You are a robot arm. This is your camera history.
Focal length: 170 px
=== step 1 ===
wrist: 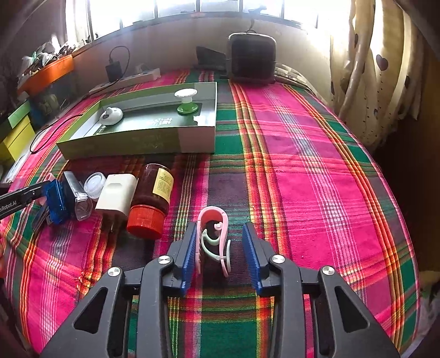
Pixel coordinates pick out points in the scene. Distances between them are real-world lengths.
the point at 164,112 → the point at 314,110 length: 0.282 meters
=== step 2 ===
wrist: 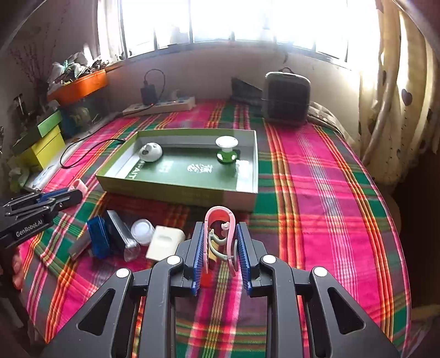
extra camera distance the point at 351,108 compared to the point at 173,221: 0.243 meters
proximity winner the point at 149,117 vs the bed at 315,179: the bed at 315,179
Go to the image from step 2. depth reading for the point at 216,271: 0.156 meters
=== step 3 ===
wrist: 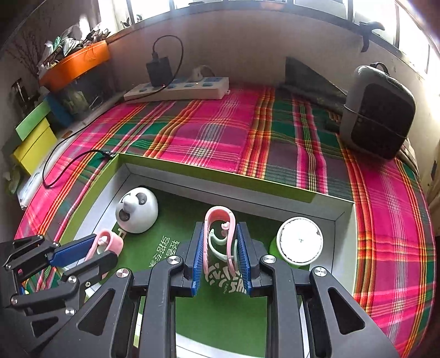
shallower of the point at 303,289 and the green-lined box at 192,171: the point at 303,289
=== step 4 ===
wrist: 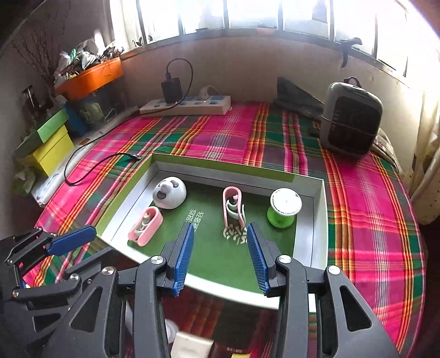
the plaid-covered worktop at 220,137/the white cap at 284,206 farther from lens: the plaid-covered worktop
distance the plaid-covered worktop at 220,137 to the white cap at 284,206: 0.194 meters
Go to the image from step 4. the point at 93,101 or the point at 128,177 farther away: the point at 93,101
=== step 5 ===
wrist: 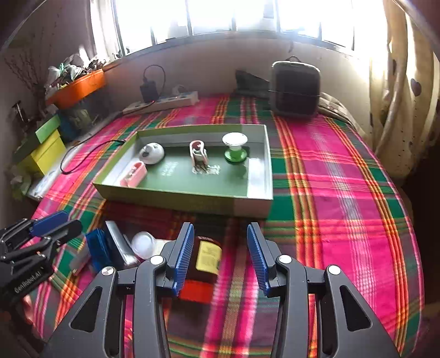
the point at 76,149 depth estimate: 0.395 meters
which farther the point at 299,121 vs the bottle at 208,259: the point at 299,121
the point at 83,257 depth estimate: 0.147 meters
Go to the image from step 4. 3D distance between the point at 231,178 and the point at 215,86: 0.350 meters
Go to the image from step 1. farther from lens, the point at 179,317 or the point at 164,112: the point at 164,112
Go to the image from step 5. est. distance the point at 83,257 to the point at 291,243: 0.247 meters
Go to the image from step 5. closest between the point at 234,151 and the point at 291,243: the point at 291,243
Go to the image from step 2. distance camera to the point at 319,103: 0.475 meters
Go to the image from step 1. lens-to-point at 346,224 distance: 0.125 meters
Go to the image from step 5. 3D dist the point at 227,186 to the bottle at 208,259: 0.109 meters
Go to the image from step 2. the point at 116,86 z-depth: 0.520 meters
